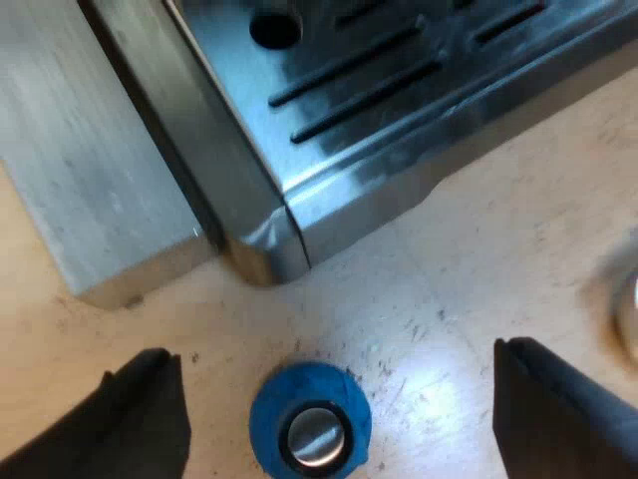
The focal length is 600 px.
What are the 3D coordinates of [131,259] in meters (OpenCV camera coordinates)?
(-0.070, 0.002, 0.216)

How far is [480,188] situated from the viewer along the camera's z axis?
28.5 cm

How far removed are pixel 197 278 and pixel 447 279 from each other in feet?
0.368

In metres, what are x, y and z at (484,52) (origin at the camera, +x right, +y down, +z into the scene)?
(0.061, -0.078, 0.234)

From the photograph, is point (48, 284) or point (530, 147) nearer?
point (48, 284)

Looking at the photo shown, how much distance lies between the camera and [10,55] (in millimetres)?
226

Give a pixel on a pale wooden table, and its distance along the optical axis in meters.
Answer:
[478, 249], 0.280 meters

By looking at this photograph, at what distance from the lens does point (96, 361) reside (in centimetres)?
25.9

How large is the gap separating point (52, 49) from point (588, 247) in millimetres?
243

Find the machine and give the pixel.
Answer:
(399, 100)

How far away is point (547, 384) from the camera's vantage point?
0.316 ft

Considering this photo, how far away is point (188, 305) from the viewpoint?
0.872 feet

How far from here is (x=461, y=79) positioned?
0.232 metres

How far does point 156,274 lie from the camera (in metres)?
0.242

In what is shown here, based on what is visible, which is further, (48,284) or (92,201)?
(48,284)

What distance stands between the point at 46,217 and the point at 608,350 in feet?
0.791

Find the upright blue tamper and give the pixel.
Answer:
[311, 431]

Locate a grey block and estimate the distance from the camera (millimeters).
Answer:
(80, 170), 220 millimeters

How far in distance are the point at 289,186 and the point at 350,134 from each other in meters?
0.030

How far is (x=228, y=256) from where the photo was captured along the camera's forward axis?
27.0 cm

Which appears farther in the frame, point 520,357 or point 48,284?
point 48,284
